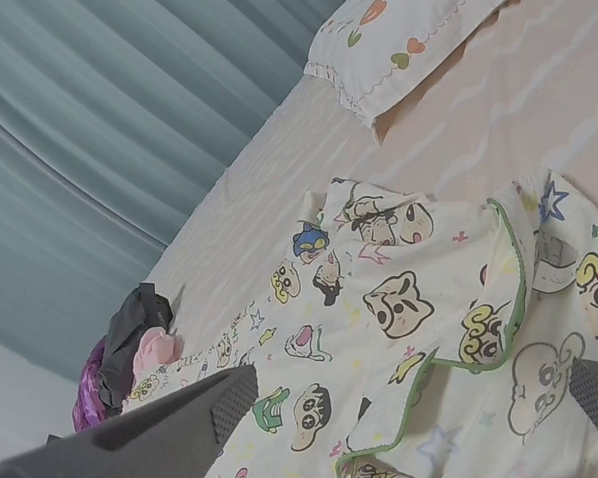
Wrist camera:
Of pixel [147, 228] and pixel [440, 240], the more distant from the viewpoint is pixel [147, 228].
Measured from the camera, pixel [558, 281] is 125 millimeters away.
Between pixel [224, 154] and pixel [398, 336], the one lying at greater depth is pixel [224, 154].
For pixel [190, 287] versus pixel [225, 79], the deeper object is pixel [225, 79].
